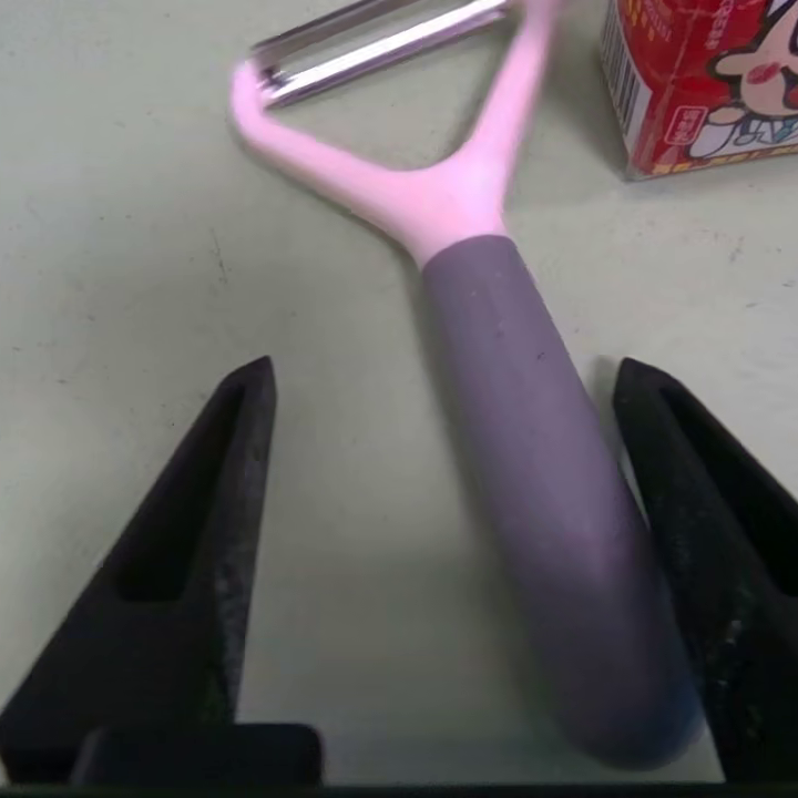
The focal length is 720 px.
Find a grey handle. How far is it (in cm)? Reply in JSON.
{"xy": [566, 519], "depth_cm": 10.8}
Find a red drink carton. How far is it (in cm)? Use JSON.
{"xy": [748, 79], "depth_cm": 10.8}
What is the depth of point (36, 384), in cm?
14.0
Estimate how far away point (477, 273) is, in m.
0.119
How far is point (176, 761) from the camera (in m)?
0.063
